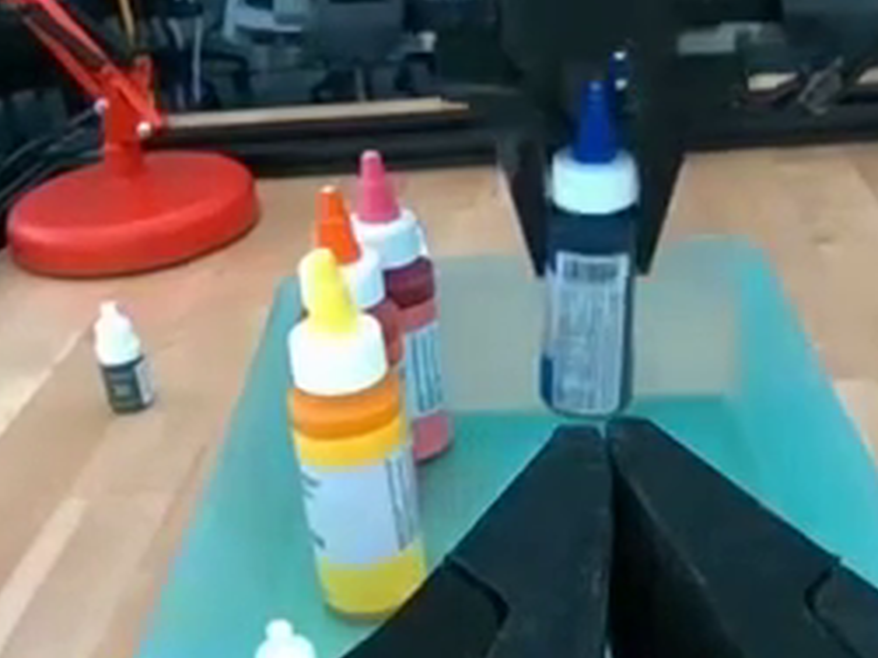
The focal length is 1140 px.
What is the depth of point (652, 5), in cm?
30.8
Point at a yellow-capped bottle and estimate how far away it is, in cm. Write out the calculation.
Location: (344, 400)
Edges: (294, 442), (404, 423)
Size in pixels = sqrt((404 - 294)**2 + (442 - 423)**2) = 112 px
Physical size ~ 3.3 cm
Depth = focal length * physical size / size in pixels = 1140 * 3.3 / 112 = 33.6 cm
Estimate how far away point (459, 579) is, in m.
0.071
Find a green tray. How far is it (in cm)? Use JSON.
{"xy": [732, 390], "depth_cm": 46.5}
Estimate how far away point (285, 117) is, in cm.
80.2
